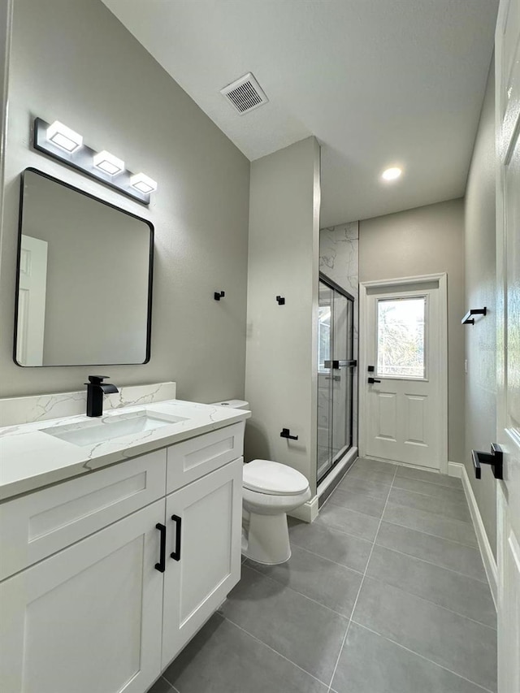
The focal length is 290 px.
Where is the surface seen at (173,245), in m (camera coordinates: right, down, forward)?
(-0.54, -0.63, 1.81)

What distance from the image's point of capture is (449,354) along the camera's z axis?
2967 millimetres

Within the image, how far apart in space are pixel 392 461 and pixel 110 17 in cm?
412

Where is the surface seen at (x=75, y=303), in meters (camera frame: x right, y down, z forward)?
(-0.86, -0.20, 1.33)

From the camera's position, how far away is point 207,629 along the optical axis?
1.26m

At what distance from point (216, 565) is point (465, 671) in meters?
1.05

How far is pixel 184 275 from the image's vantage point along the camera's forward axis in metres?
1.89

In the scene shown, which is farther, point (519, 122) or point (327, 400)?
point (327, 400)

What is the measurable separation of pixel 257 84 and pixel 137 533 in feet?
8.10

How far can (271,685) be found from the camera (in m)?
1.06

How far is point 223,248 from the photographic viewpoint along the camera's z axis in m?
2.22

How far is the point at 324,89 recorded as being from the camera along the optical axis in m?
1.85

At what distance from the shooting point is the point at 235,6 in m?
1.45

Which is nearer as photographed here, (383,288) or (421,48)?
(421,48)

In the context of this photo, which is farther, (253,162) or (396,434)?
(396,434)

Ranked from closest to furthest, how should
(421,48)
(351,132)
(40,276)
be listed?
1. (40,276)
2. (421,48)
3. (351,132)

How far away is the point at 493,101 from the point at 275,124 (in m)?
1.34

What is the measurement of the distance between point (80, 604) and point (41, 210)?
1.40 metres

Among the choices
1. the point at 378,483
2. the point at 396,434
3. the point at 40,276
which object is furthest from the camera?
the point at 396,434

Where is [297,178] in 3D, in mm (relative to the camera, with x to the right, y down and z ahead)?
(296, -1317, 2260)

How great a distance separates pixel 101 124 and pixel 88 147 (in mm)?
171

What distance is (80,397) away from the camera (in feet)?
4.25

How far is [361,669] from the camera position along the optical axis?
1.13m
